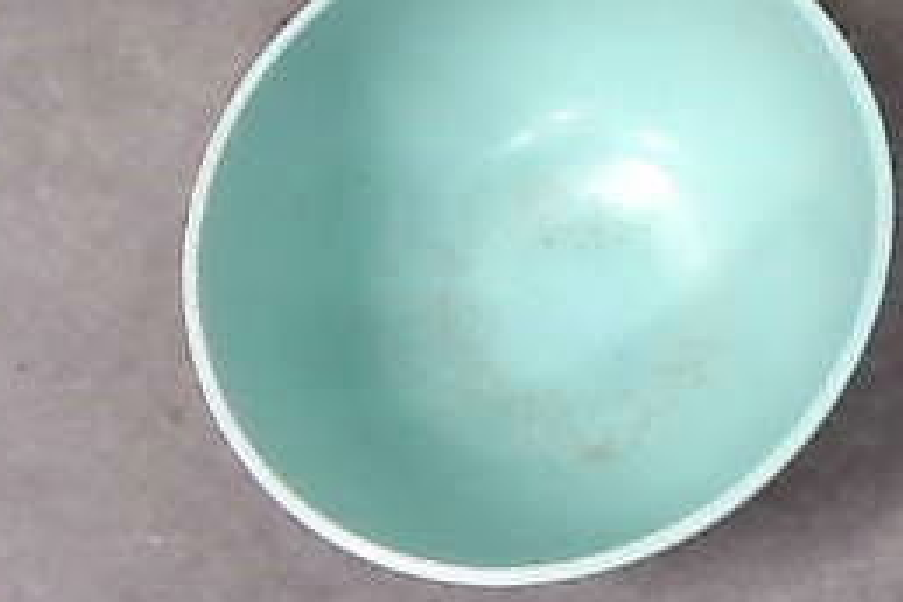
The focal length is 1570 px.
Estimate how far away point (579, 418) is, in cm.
30.4
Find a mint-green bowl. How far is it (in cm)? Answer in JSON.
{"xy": [540, 229], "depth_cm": 31.6}
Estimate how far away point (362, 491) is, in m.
0.29
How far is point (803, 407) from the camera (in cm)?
24.7
